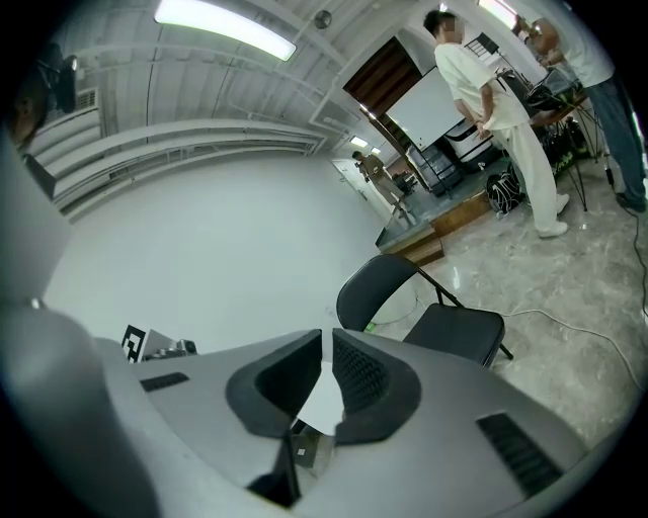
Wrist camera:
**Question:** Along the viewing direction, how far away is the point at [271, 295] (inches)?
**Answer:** 48.3 in

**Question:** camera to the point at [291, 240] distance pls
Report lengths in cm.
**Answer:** 161.4 cm

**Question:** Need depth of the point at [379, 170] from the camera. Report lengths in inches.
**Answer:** 125.2 in

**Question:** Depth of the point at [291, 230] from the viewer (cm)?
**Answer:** 167.8 cm

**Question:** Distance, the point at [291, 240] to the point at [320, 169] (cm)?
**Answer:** 194.8 cm

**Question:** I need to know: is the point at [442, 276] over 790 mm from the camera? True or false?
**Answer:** True

